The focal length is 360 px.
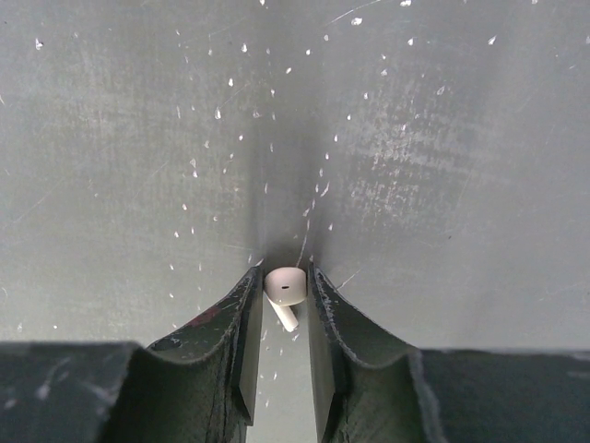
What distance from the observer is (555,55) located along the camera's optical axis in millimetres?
117

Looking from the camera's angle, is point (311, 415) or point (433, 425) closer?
point (433, 425)

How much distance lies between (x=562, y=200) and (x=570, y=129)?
2.7 cm

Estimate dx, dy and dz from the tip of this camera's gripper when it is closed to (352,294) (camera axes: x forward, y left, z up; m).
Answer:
(0.006, -0.028, -0.010)

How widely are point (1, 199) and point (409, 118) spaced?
16.1cm

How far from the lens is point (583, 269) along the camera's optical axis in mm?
147

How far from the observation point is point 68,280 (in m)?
0.157

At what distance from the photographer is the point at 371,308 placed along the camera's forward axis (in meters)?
0.157

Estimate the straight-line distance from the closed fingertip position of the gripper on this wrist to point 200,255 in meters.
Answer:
0.036

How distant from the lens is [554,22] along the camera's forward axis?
0.372ft

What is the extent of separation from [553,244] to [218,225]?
0.134m

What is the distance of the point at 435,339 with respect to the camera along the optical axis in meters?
0.162

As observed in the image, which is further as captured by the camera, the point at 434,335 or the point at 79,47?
the point at 434,335

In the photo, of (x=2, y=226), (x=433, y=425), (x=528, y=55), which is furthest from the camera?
(x=2, y=226)

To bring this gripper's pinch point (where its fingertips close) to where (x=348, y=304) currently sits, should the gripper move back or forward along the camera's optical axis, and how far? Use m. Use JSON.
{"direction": "back", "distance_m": 0.047}

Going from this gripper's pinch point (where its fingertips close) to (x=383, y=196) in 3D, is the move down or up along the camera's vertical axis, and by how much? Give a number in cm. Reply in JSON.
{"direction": "up", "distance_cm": 3.1}

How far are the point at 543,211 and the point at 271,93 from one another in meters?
0.112

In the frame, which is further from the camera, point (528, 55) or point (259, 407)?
point (259, 407)

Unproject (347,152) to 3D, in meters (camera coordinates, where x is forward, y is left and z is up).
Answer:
(0.132, -0.019, 0.026)

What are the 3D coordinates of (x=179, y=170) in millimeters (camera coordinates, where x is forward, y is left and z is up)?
(136, 44, 20)

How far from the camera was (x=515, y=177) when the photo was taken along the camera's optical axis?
0.436 ft

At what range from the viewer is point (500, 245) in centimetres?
14.4

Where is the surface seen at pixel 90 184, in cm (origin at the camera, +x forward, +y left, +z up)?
(13.9, 7.9, 1.6)

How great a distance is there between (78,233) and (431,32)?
0.499 ft

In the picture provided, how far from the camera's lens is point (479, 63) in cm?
11.9

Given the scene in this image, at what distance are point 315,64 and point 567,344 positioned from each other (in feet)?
0.538

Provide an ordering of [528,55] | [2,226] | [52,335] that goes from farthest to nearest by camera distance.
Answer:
[52,335], [2,226], [528,55]
